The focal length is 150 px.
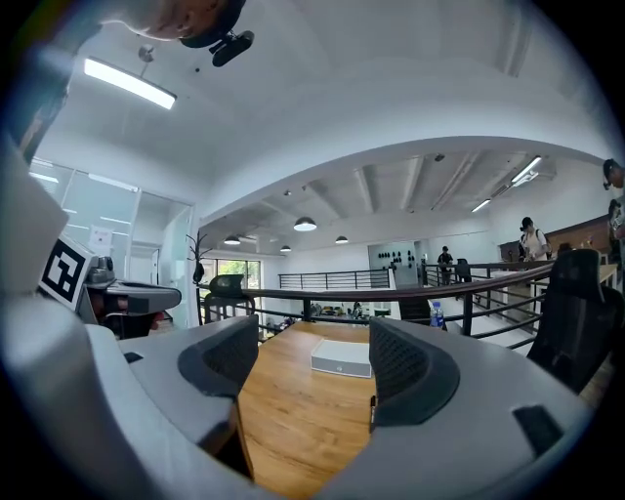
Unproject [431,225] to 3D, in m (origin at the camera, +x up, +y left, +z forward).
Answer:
(0.863, -4.660, 4.894)

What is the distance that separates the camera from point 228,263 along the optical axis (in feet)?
20.253

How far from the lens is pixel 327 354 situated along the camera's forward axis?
537 mm

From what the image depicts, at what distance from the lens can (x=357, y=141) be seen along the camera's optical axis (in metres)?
1.170

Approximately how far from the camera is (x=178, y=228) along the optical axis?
2.207 m

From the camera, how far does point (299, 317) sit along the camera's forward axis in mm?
1284

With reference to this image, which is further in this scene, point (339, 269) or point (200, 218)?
point (339, 269)

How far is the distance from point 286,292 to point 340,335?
0.699 meters

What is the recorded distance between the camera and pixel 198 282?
1.707 m

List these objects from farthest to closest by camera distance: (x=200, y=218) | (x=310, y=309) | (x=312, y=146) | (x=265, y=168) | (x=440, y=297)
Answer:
(x=200, y=218) > (x=265, y=168) > (x=312, y=146) > (x=310, y=309) > (x=440, y=297)

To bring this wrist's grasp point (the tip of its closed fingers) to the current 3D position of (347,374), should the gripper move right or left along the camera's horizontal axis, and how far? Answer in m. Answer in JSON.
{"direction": "right", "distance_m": 0.142}

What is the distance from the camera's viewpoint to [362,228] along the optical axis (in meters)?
6.110

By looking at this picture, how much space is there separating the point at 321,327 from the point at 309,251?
21.013 ft

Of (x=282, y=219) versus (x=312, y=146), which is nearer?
(x=312, y=146)

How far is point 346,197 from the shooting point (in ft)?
16.734

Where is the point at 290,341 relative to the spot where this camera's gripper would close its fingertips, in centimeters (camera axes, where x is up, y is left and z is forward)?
(-51.3, 13.1, 68.0)

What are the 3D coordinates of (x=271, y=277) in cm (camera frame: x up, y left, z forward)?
(-163.5, 219.3, 748.8)

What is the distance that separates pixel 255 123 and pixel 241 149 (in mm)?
514

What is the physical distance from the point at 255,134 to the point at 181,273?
267.8cm

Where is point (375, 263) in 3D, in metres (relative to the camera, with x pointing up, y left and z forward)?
(-0.702, -2.651, 6.003)

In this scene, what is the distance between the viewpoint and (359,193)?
15.892ft

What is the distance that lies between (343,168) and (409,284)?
579.2cm

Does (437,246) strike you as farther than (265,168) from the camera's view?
Yes

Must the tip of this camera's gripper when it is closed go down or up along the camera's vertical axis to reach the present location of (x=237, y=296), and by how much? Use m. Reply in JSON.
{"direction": "down", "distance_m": 0.305}

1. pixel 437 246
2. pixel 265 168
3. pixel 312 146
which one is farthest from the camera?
pixel 437 246

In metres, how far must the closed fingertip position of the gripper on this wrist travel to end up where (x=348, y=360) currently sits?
0.566

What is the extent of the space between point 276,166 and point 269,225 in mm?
4813
